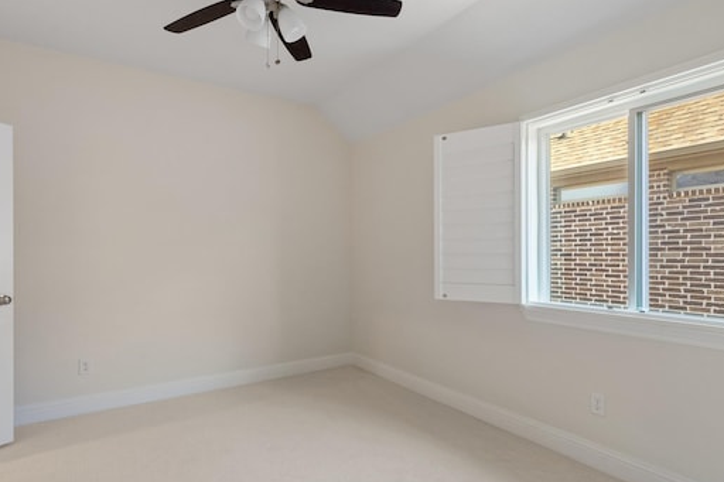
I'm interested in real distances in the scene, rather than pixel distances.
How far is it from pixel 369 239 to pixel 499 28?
2.27 meters

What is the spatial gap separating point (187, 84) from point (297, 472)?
323 centimetres

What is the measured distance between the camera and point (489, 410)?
2916mm

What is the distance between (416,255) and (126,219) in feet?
8.00

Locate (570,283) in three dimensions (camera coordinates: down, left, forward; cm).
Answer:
(28, -136, 263)

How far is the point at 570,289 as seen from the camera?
2.63m

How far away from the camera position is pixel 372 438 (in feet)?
8.81

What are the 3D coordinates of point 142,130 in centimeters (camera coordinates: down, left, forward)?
(-91, 182, 349)

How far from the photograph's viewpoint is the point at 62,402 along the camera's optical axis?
10.2 feet

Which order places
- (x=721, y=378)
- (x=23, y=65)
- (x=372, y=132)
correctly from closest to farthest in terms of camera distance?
(x=721, y=378)
(x=23, y=65)
(x=372, y=132)

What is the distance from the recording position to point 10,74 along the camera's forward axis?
3031 millimetres

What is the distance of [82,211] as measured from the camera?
128 inches

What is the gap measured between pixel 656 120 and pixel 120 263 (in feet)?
12.6

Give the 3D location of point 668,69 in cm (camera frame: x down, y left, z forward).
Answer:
(-84, -151, 202)

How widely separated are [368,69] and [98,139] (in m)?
2.23

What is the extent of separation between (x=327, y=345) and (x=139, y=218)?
2170mm

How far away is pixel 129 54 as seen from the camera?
324 centimetres

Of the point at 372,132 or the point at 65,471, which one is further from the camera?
the point at 372,132

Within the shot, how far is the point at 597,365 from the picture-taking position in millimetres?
2304

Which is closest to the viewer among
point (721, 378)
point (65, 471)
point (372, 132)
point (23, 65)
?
point (721, 378)

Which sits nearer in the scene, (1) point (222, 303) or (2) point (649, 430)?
(2) point (649, 430)

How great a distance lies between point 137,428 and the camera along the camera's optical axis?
2881mm

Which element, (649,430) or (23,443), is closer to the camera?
(649,430)
